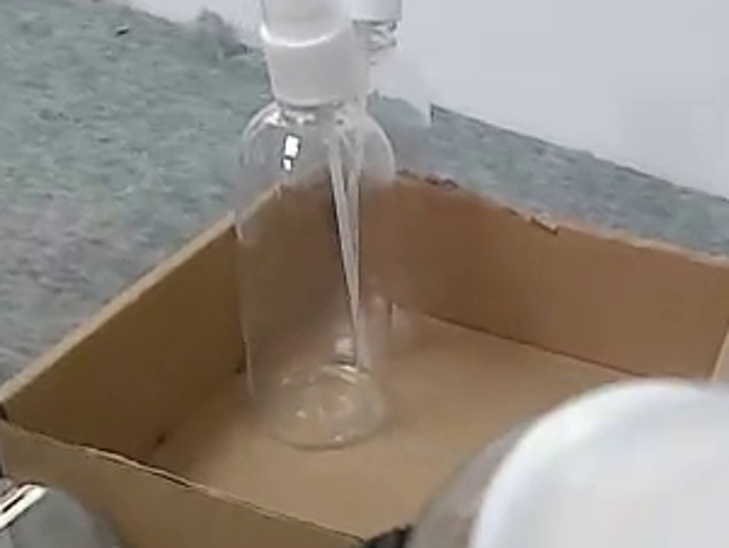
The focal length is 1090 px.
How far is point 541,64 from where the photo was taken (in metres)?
0.501

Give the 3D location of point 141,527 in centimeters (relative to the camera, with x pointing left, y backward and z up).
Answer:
(4.9, -25.4, -5.7)

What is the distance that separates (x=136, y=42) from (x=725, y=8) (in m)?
0.302

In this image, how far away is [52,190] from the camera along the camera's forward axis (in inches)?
17.94

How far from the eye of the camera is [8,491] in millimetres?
279

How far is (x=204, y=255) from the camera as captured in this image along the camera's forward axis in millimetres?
324

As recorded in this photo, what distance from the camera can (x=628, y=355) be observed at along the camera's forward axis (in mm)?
353

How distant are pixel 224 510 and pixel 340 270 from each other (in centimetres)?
9.8

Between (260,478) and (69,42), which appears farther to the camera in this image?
(69,42)

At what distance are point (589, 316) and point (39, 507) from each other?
6.91 inches

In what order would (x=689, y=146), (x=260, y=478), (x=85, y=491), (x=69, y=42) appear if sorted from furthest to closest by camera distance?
(x=69, y=42)
(x=689, y=146)
(x=260, y=478)
(x=85, y=491)

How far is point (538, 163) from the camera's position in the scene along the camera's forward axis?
494 mm

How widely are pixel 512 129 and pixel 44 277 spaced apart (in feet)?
0.745

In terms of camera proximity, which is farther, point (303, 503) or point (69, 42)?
point (69, 42)

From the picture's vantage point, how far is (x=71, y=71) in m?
0.555

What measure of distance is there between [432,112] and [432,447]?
24.8cm

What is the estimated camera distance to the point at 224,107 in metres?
0.530

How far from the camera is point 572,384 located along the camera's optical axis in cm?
35.2

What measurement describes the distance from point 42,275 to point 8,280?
0.035 feet

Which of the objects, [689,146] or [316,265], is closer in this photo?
[316,265]

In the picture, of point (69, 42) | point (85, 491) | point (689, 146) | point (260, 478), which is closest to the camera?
point (85, 491)

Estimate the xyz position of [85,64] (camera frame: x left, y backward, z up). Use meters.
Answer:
(0.131, -0.565, 0.100)

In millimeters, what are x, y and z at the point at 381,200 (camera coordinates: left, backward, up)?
(-5, -311, 21)
